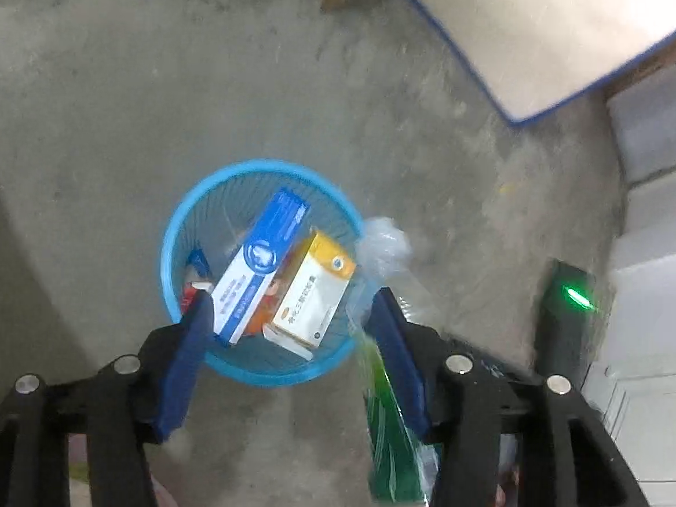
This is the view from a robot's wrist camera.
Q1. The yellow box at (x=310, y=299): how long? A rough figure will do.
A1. 0.13 m

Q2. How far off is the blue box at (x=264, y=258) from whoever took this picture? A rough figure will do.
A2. 0.38 m

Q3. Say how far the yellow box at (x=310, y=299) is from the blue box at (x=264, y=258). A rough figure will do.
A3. 0.07 m

